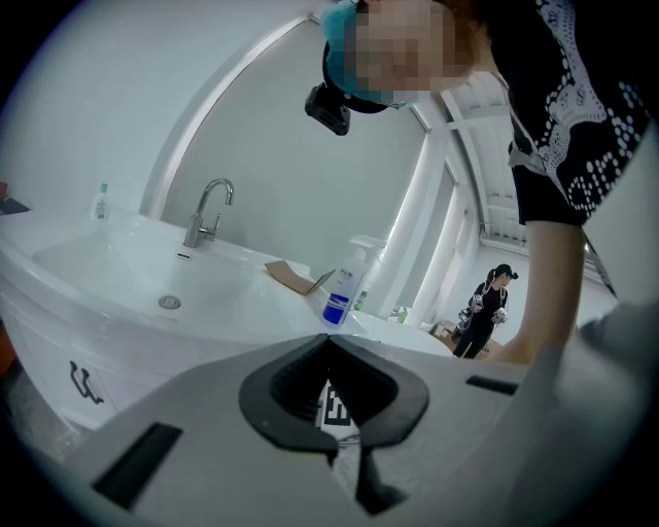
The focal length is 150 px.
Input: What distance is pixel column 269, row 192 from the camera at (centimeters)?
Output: Around 76cm.
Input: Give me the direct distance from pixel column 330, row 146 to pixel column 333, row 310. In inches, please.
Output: Around 37in.
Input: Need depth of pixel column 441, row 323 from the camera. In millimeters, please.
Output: Around 2253mm.
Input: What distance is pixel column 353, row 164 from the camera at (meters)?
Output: Around 0.94m.
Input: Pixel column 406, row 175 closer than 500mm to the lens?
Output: Nope.
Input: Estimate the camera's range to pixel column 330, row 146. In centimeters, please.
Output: Around 83cm.
